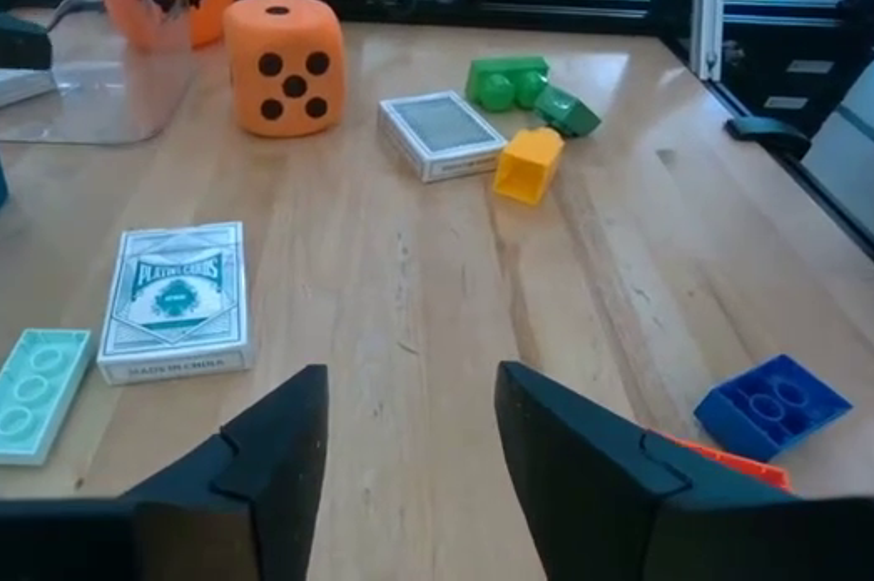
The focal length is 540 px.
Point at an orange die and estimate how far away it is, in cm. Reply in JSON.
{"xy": [284, 67], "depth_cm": 37.1}
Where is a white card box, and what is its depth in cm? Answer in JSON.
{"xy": [172, 301], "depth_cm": 26.1}
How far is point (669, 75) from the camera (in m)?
0.520
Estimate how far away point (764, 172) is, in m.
0.398
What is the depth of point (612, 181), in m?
0.383
